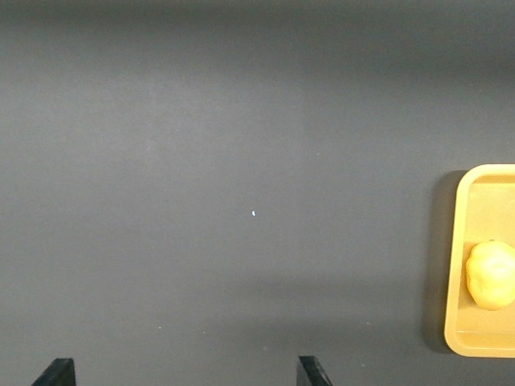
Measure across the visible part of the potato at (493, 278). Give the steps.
Real size: about 9.1 cm
Endpoints: (493, 240), (493, 309)
Size in the image = 309 - 240 = 69 px
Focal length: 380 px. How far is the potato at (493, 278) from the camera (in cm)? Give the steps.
Depth = focal length * real size / size in the image = 380 * 9.1 / 69 = 50.1 cm
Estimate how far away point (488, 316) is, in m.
0.537
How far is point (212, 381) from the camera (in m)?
0.577
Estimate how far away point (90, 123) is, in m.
0.539
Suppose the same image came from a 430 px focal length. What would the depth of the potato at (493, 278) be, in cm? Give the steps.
Depth = focal length * real size / size in the image = 430 * 9.1 / 69 = 56.7 cm
